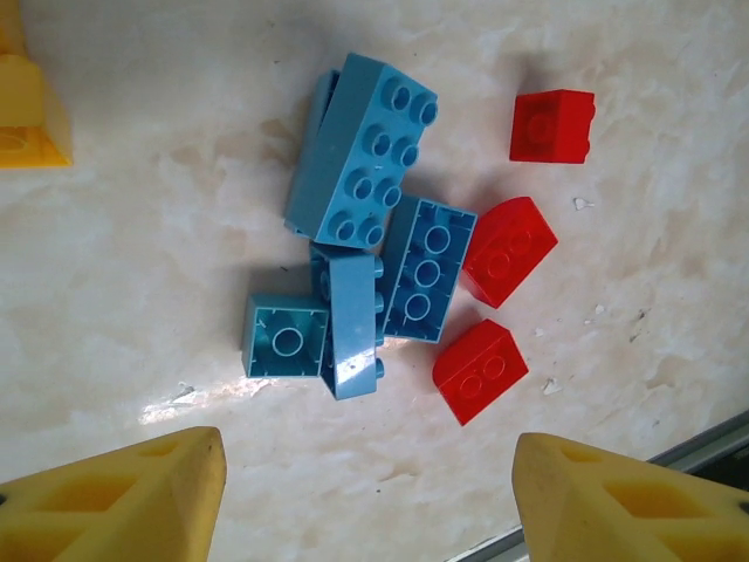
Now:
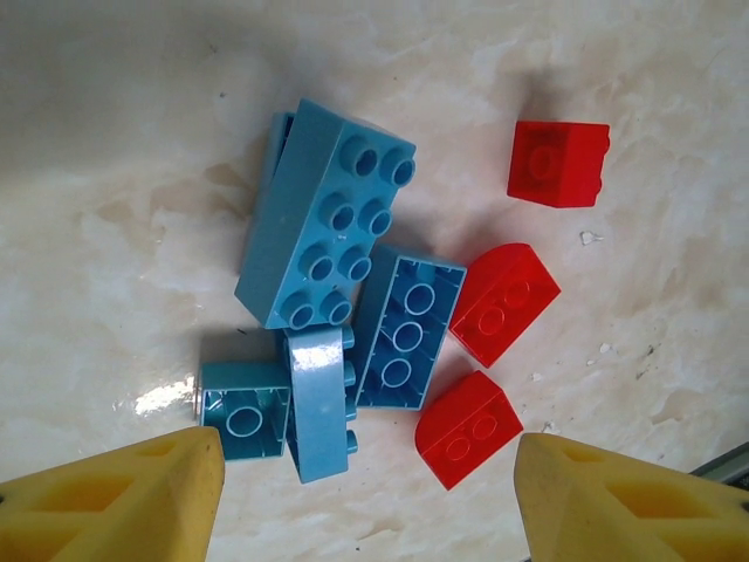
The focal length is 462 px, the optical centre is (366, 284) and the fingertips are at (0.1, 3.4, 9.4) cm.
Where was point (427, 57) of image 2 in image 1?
[442, 38]
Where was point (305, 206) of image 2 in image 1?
[352, 134]
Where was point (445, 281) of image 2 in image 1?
[458, 227]
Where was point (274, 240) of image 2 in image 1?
[324, 166]
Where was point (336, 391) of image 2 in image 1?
[368, 312]
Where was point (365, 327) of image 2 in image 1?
[391, 263]
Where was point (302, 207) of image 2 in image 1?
[349, 136]
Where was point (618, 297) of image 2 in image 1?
[610, 261]
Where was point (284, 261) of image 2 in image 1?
[333, 182]
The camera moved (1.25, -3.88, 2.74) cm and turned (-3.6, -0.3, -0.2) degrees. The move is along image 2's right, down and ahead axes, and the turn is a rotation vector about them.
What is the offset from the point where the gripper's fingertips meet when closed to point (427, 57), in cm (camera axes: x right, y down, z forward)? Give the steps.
In image 1: (442, 38)
Lens distortion: small
Without the rotation = (442, 38) rotated by (3.6, 0.3, 0.2) degrees = (448, -1)
Shift in y = -1 − 57 = -58 px
Pixels from centre = -1 − 284 = -285 px
Depth = (focal length × move down − pixels from centre × move ahead) / shift = (462 × (-3.88) − (-285) × 2.74) / (-58) = (-1792.56 − (-780.9)) / (-58) = -1011.66 / (-58) = 17.4 cm
Right of the camera = (x − centre x) × depth / focal length = (427 − 366) × 17.4 / 462 = 2.3 cm
Down from the camera = (y − centre y) × depth / focal length = (57 − 284) × 17.4 / 462 = -8.5 cm
Offset = (right, down, depth) − fingertips = (2.3, -8.5, 17.4) − (0.1, 3.4, 9.4) = (2.2, -11.9, 8.0) cm
Between the fingers? no
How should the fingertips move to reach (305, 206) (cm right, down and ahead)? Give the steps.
In image 1: (352, 134)
Lens distortion: small
Without the rotation = (352, 134) rotated by (3.6, 0.3, 0.2) degrees = (355, 101)
Shift in y = 101 − 206 = -105 px
Pixels from centre = 101 − 284 = -183 px
Depth = (focal length × move down − pixels from centre × move ahead) / shift = (462 × (-3.88) − (-183) × 2.74) / (-105) = (-1792.56 − (-501.42)) / (-105) = -1291.14 / (-105) = 12.3 cm
Right of the camera = (x − centre x) × depth / focal length = (305 − 366) × 12.3 / 462 = -1.6 cm
Down from the camera = (y − centre y) × depth / focal length = (206 − 284) × 12.3 / 462 = -2.1 cm
Offset = (right, down, depth) − fingertips = (-1.6, -2.1, 12.3) − (0.1, 3.4, 9.4) = (-1.7, -5.5, 2.9) cm
Between the fingers? no
